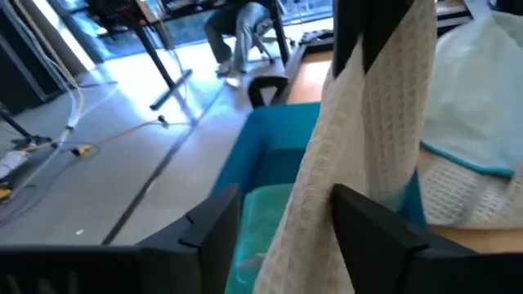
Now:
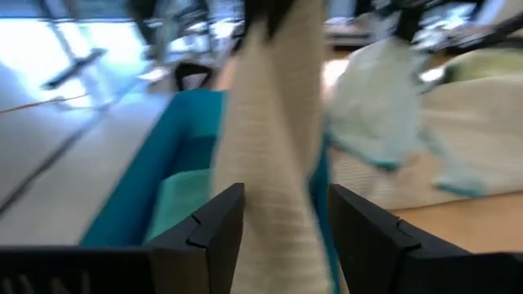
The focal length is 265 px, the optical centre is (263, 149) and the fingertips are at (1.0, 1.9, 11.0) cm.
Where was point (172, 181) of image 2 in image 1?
[255, 195]
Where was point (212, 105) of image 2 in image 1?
[287, 118]
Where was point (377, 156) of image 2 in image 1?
[482, 162]
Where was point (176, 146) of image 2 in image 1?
[256, 158]
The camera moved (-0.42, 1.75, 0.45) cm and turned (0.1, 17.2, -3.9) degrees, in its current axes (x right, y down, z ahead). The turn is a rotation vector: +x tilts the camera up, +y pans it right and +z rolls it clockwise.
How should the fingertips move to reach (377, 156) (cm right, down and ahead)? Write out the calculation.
In image 1: (482, 162)
Lens distortion: small
With the camera's turn undone = (482, 162) rotated by (-0.1, -17.2, 3.9) degrees = (371, 170)
Shift in y = 170 - 156 = 14 px
Pixels from centre = 170 - 149 = 21 px
Depth = (focal length * move down - pixels from centre * move ahead) / shift = (265 * 1.75 - 21 * 0.45) / 14 = (463.75 - 9.45) / 14 = 454.3 / 14 = 32.5 cm
Right of the camera = (x - centre x) * depth / focal length = (377 - 263) * 32.5 / 265 = 14.0 cm
Down from the camera = (y - centre y) * depth / focal length = (156 - 149) * 32.5 / 265 = 0.9 cm
From the fingertips = (right, down, depth) - fingertips = (14.0, 0.9, 32.5) - (1.0, 1.9, 11.0) = (13.0, -1.0, 21.5) cm
Between the fingers? no
